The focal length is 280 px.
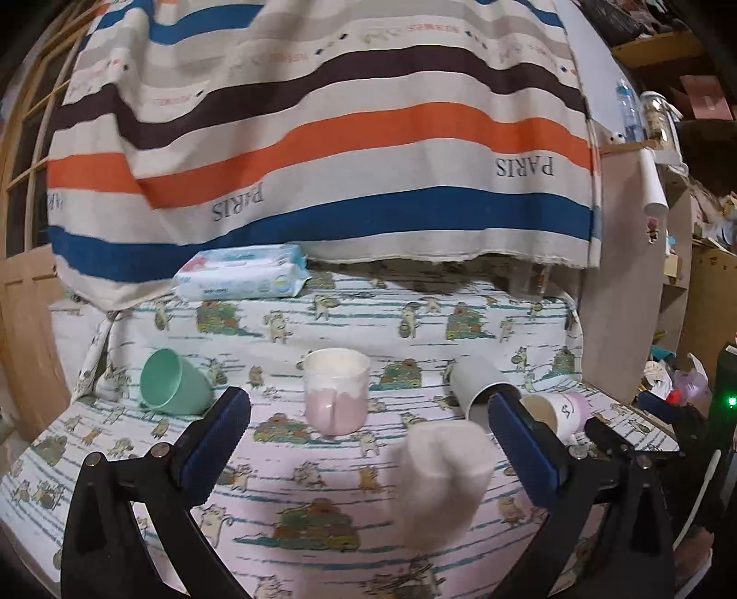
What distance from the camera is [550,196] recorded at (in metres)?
0.363

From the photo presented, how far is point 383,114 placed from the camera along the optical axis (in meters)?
0.368

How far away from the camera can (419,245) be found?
0.410 m

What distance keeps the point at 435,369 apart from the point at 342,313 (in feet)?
0.627

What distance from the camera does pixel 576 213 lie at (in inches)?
14.83

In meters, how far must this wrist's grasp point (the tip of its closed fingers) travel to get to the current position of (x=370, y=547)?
0.175

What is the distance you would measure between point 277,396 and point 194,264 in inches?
9.58

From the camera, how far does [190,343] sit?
0.382m

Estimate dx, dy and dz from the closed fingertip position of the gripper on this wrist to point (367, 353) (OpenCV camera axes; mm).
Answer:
(0, 35, 301)

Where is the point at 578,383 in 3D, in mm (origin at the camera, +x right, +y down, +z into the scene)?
(446, 160, 460)

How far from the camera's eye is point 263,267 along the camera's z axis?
381 mm

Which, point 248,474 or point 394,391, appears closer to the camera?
point 248,474

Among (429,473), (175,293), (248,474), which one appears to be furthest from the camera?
(175,293)

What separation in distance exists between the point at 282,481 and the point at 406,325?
0.280 metres

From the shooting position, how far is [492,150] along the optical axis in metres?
0.402

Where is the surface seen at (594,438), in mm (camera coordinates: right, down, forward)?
(178, 103, 151)

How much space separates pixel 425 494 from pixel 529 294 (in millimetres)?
433

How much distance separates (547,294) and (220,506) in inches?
25.60

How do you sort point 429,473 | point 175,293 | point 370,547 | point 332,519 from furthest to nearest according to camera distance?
point 175,293 > point 332,519 > point 370,547 > point 429,473

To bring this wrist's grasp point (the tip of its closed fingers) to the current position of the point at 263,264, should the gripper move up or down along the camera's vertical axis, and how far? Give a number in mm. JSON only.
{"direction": "up", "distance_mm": 98}

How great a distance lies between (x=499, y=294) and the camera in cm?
50.4

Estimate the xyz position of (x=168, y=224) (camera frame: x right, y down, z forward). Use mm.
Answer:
(-339, -142, 381)

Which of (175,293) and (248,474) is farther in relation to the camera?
(175,293)

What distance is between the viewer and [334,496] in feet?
0.774

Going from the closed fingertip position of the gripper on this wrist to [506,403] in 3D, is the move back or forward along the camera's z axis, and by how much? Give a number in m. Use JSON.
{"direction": "back", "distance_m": 0.033}

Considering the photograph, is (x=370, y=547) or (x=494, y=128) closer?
(x=370, y=547)

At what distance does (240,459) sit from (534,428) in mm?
307
